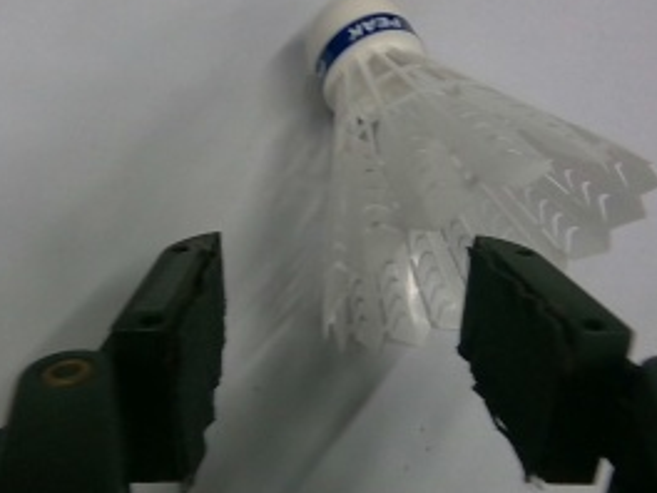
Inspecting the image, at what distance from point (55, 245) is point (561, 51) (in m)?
0.142

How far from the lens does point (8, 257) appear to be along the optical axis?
11.8cm

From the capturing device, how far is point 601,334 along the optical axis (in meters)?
0.069

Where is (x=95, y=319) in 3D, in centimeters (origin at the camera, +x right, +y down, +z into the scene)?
(-5.2, 1.6, 11.8)

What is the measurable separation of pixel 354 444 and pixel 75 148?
95mm

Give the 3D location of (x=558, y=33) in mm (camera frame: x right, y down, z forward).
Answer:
(64, -60, 156)

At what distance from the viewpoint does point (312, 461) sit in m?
0.118

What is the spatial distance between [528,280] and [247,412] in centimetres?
6.7

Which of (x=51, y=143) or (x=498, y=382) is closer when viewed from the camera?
(x=498, y=382)

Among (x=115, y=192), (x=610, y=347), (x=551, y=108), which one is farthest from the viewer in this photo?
(x=551, y=108)

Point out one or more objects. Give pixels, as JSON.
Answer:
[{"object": "white plastic shuttlecock", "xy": [441, 173]}]

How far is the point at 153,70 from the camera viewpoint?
5.31 inches

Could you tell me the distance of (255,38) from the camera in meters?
0.141

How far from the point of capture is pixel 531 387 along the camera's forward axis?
0.253 ft

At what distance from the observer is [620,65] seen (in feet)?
0.513

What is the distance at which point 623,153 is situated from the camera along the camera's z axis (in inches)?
5.78

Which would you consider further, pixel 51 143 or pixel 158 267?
pixel 51 143

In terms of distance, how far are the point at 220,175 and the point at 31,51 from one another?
0.188 feet
